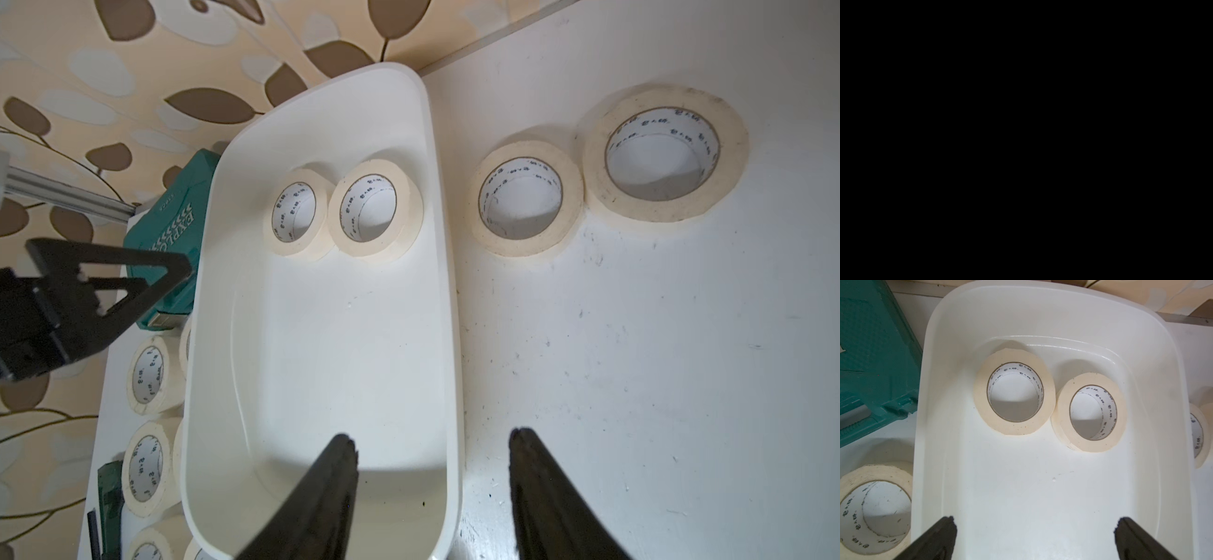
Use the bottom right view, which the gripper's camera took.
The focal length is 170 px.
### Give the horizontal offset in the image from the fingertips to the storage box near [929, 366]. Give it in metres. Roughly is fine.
0.11 m to the left.

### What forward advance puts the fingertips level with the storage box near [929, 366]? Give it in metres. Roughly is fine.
Approximately 0.12 m.

